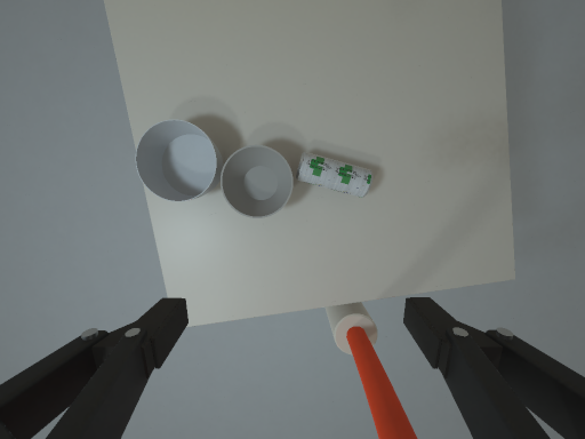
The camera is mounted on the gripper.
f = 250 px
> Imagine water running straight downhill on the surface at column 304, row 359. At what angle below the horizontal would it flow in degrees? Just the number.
0
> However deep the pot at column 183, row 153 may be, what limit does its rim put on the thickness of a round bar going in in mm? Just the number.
132
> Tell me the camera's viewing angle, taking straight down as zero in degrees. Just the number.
7
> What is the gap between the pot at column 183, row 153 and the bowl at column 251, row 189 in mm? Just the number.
8
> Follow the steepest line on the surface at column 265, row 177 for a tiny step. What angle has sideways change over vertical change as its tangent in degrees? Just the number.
90
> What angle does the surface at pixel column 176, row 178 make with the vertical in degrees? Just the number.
90
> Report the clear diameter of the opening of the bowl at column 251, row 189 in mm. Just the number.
118
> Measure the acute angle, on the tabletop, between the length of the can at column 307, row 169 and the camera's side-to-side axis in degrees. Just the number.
15
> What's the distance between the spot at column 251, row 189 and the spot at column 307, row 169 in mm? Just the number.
119
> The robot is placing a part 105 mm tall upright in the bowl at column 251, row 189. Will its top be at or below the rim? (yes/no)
No.
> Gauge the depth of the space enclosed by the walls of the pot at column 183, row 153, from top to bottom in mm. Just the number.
70
